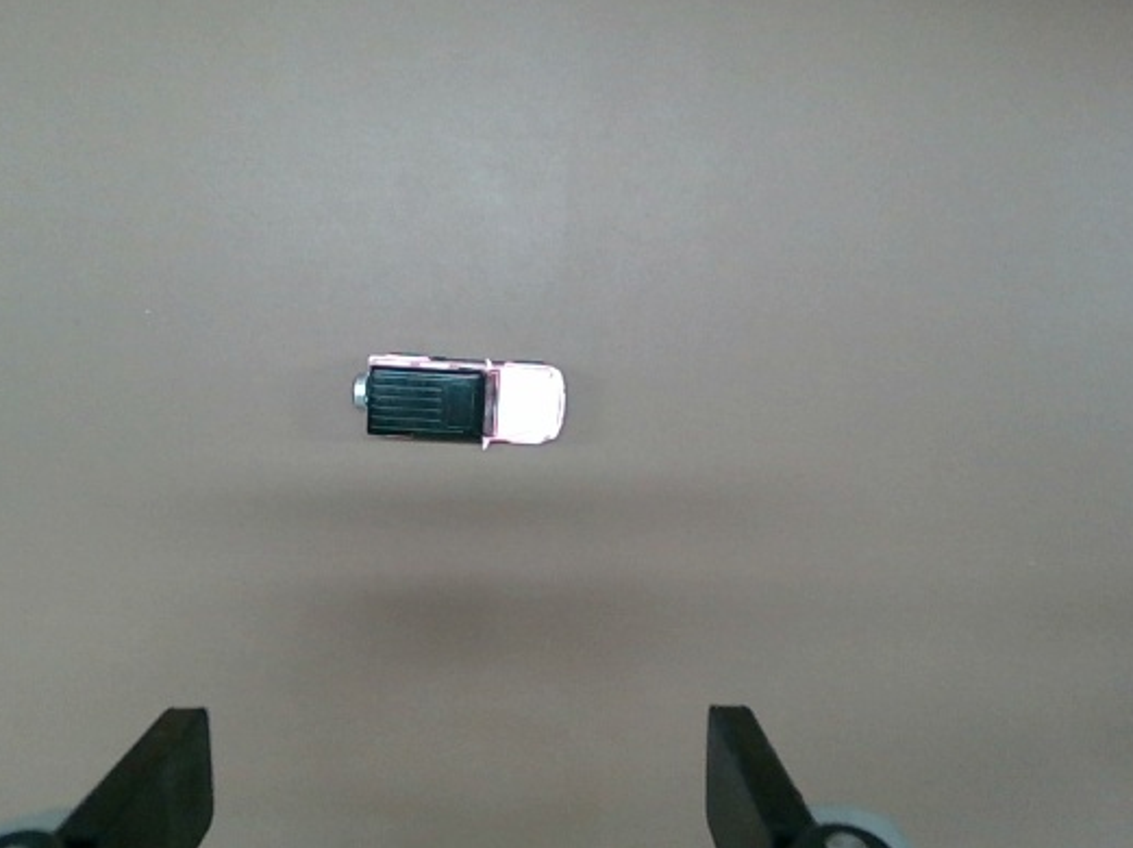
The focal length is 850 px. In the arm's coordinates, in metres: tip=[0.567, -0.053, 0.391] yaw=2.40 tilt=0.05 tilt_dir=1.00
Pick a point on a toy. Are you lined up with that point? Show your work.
Toy: pixel (459, 405)
Where the gripper would land: (492, 427)
Gap right in the picture ≈ -0.019 m
Gap up in the picture ≈ 0.015 m
Picture right, in the arm's axes = (cos(yaw), sin(yaw)) = (cos(2.40), sin(2.40)) = (-0.737, 0.675)
Picture up, in the arm's axes = (-sin(yaw), cos(yaw)) = (-0.675, -0.737)
Move = gap right × picture right + gap up × picture up = -0.019 × (-0.737, 0.675) + 0.015 × (-0.675, -0.737) = (0.004, -0.024) m
New position = tip + move = (0.567, -0.053) + (0.004, -0.024) = (0.571, -0.077) m
Length of the move = √(0.004² + (-0.024)²) = 0.024 m
Lined up (within 0.02 m)? 0.024 ≥ 0.02, so no
